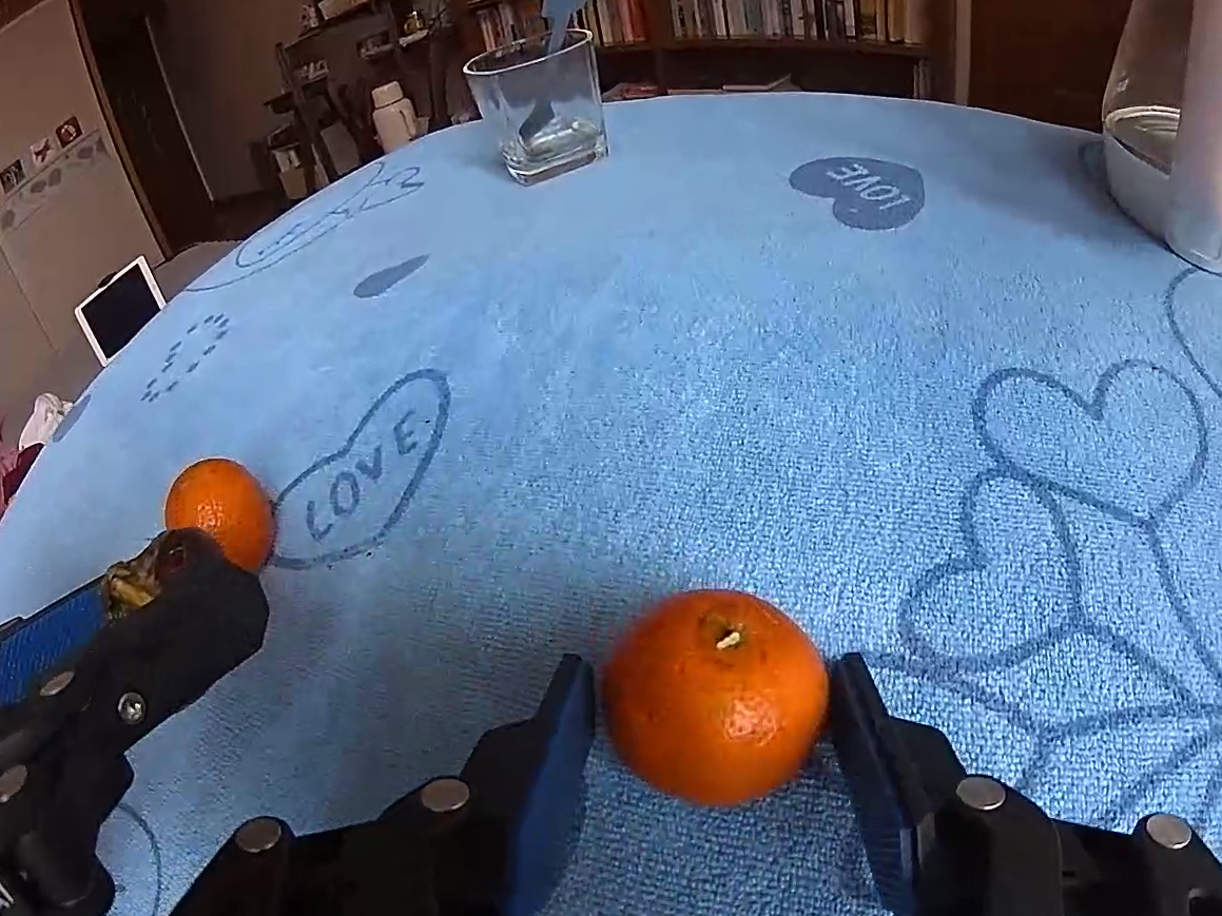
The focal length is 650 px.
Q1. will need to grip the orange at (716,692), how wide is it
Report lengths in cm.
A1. 3.7 cm

